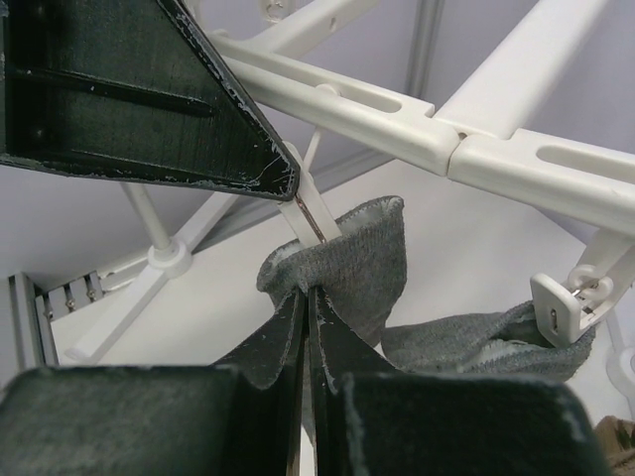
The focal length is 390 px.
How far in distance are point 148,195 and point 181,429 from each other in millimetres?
480

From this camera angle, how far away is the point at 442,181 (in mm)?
662

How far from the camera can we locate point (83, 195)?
1.761 feet

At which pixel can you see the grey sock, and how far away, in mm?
[369,260], 155 mm

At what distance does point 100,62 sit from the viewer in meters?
0.098

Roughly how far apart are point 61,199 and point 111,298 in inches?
5.96

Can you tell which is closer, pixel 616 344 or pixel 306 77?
pixel 306 77

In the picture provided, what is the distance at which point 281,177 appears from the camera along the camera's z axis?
123 millimetres

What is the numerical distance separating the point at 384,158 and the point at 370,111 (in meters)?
0.631

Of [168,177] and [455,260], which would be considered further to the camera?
[455,260]

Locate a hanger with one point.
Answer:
[376, 104]

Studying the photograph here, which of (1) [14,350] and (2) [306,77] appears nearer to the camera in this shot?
(2) [306,77]

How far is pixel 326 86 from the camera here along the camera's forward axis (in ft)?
0.420

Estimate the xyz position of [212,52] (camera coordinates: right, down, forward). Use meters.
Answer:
(-0.028, -0.051, 0.103)

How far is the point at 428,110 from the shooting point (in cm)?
11.6

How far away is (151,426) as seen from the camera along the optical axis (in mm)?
31

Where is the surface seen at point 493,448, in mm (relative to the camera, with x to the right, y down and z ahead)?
(14, 16, 30)

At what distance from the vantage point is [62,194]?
1.710 ft

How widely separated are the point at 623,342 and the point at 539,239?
175 millimetres
